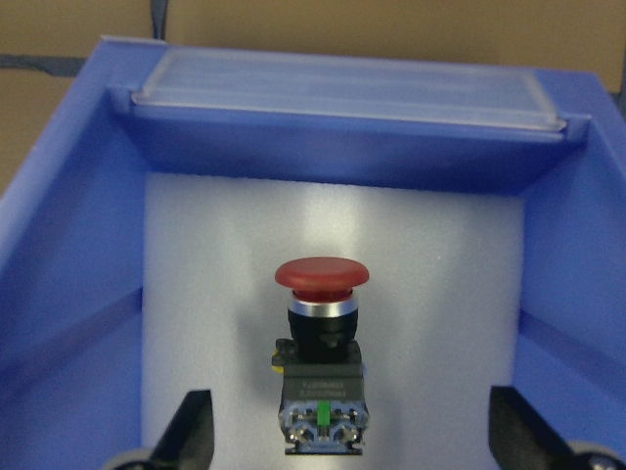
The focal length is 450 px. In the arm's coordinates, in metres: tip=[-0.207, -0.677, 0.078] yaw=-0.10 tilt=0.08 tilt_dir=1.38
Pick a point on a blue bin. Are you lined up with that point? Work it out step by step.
Blue bin: pixel (69, 294)
Going straight down, the gripper lands at: (344, 377)
Error right in the picture ≈ -0.090 m
Error up in the picture ≈ 0.040 m
Picture right, in the arm's axes = (cos(yaw), sin(yaw)) = (cos(-0.10), sin(-0.10)) = (0.995, -0.100)
Picture up, in the arm's axes = (-sin(yaw), cos(yaw)) = (0.100, 0.995)
Move = error right × picture right + error up × picture up = -0.090 × (0.995, -0.100) + 0.040 × (0.100, 0.995) = (-0.086, 0.049) m
Goal = tip + move = (-0.207, -0.677) + (-0.086, 0.049) = (-0.293, -0.628) m
Distance to move = √((-0.086)² + 0.049²) = 0.099 m
Lined up (within 0.02 m)? 0.099 ≥ 0.02, so no
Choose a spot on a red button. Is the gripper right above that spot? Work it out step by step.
Red button: pixel (321, 277)
Going straight down, the gripper lands at: (344, 377)
Error right in the picture ≈ -0.009 m
Error up in the picture ≈ 0.039 m
Picture right, in the arm's axes = (cos(yaw), sin(yaw)) = (cos(-0.10), sin(-0.10)) = (0.995, -0.100)
Picture up, in the arm's axes = (-sin(yaw), cos(yaw)) = (0.100, 0.995)
Move = error right × picture right + error up × picture up = -0.009 × (0.995, -0.100) + 0.039 × (0.100, 0.995) = (-0.005, 0.040) m
Goal = tip + move = (-0.207, -0.677) + (-0.005, 0.040) = (-0.212, -0.637) m
Distance to move = √((-0.005)² + 0.040²) = 0.040 m
Lined up (within 0.02 m)? 0.040 ≥ 0.02, so no
